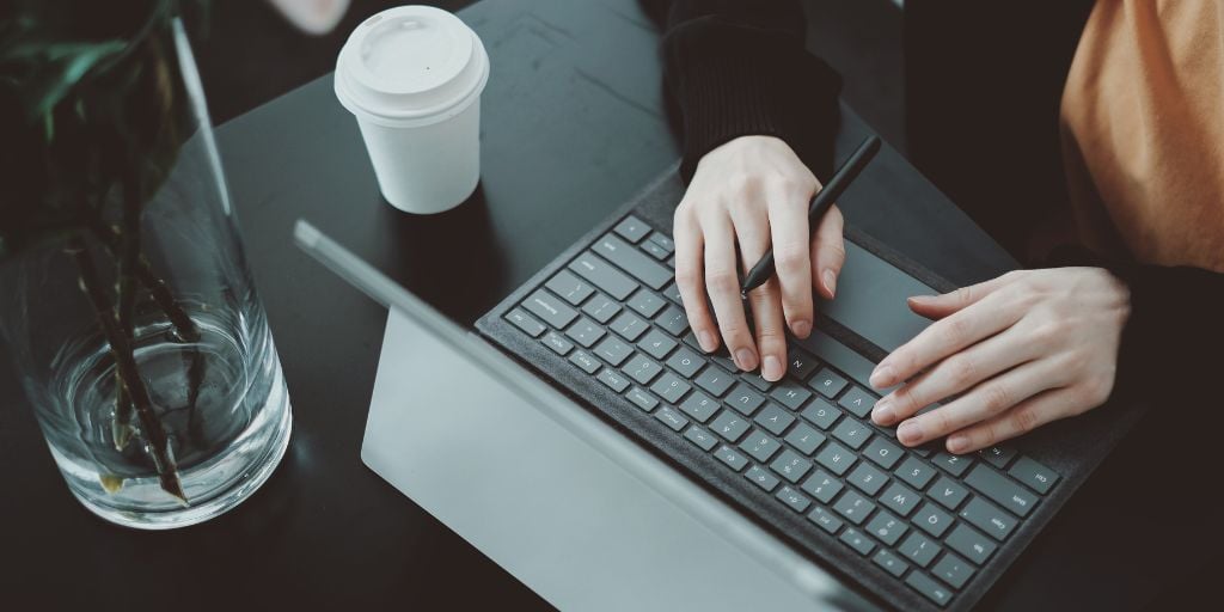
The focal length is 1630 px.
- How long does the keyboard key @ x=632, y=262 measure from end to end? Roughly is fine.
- 0.04 m
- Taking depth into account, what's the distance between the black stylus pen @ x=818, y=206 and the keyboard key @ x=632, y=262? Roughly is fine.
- 0.10 m
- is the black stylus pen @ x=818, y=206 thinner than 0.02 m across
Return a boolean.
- True
